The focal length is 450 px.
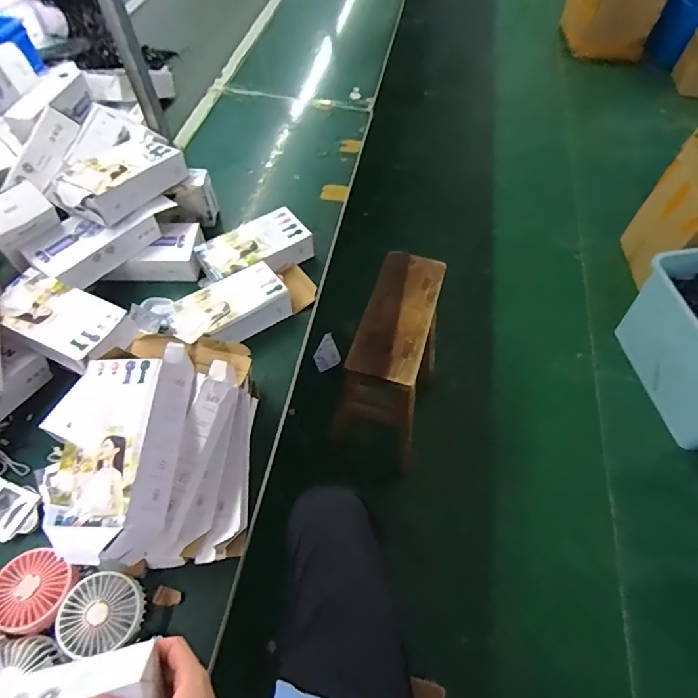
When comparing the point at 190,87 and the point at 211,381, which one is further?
the point at 190,87

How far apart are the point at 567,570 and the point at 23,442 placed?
4.563 ft

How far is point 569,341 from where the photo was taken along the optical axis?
1558mm

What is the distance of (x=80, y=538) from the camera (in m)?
0.460

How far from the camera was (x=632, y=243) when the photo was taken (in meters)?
1.791

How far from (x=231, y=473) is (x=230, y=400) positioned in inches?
3.83

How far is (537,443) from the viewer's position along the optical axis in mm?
1516

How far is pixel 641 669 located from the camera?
4.327 ft

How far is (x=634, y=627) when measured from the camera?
138.4 cm

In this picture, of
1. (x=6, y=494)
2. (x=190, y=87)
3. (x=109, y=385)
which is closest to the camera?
(x=109, y=385)

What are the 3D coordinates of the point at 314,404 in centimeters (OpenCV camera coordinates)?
(-11.9, 19.8, 157.2)

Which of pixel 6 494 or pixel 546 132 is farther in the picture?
pixel 546 132

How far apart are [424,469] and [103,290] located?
3.911ft

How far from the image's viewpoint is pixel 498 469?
1.531 metres

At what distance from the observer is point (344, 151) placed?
1059 millimetres

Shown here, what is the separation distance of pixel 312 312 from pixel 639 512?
1.468 metres

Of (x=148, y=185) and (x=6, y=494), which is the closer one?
(x=6, y=494)

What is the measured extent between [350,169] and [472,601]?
1274 millimetres

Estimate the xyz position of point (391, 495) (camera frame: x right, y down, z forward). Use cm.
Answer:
(15.1, 51.3, 154.5)

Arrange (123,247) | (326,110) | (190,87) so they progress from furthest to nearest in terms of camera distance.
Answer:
(190,87) > (326,110) > (123,247)

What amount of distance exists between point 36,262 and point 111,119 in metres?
0.373

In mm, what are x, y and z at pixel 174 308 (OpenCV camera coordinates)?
(-285, -66, 744)

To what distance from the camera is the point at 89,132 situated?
33.55 inches
